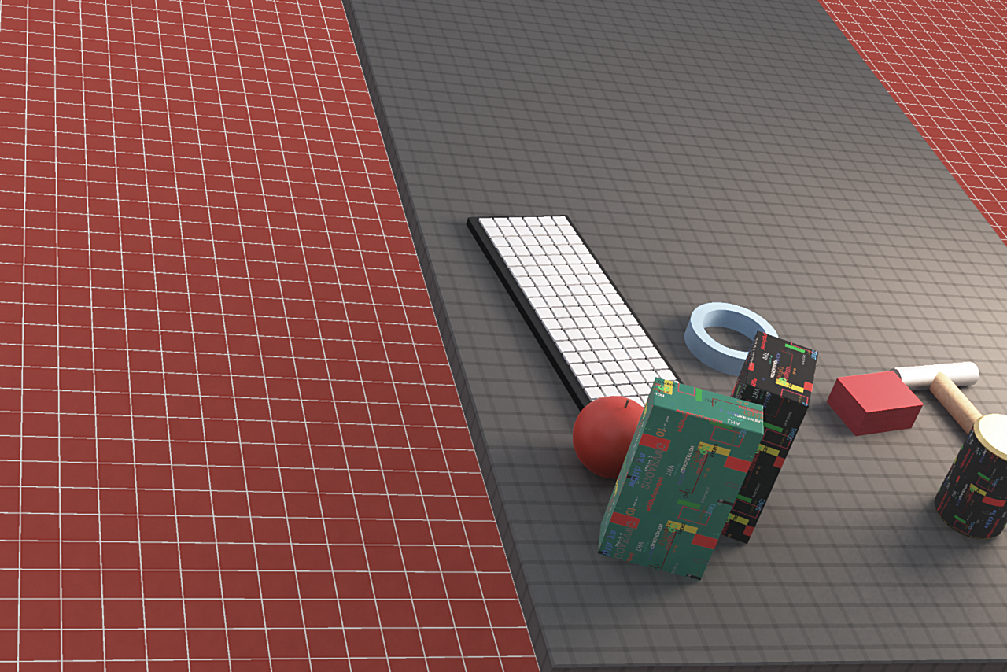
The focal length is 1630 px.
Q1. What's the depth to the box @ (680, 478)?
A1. 1.44 m

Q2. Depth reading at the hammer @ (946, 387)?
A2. 1.82 m

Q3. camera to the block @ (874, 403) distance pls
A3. 1.74 m

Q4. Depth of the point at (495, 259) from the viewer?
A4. 1.83 m

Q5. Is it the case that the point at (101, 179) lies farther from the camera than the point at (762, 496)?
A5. yes

